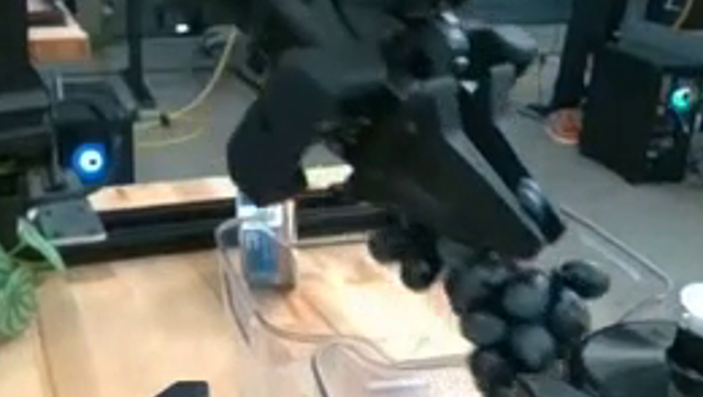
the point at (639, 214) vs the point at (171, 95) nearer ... the point at (639, 214)
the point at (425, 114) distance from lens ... 12.9 in
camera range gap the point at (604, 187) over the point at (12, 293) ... 112.4 in
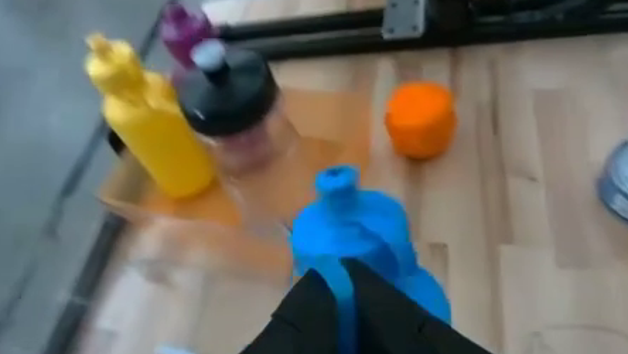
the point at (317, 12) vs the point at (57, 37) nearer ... the point at (317, 12)
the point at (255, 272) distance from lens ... 17.8 in
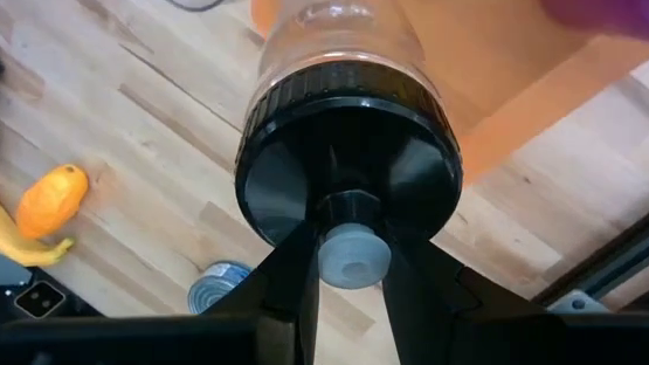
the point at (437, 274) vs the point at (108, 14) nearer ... the point at (437, 274)
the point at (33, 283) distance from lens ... 20.3 in
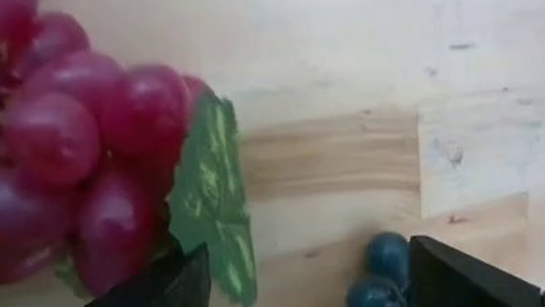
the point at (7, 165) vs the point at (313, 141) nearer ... the point at (7, 165)
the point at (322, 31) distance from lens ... 5.5 in
